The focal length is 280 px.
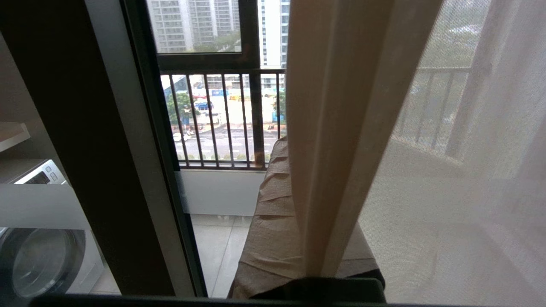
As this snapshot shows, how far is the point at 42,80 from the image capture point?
0.257 meters

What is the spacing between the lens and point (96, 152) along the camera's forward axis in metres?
0.295

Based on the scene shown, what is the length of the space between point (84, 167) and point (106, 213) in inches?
2.59

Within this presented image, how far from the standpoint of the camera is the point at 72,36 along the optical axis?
24.3cm

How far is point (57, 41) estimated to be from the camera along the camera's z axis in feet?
0.803

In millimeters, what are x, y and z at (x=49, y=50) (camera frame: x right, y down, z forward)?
(-205, -98, 247)

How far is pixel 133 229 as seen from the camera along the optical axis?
13.45 inches

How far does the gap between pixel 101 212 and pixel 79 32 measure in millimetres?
201

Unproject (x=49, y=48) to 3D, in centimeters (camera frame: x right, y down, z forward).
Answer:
(-20.5, -10.0, 24.6)

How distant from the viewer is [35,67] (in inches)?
9.93

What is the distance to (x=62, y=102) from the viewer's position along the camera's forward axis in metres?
0.267

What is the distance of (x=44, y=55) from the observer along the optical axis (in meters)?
0.248

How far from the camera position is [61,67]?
25.3 cm

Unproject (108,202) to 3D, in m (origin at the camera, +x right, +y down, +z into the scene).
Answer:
(-0.198, 0.052, 0.323)
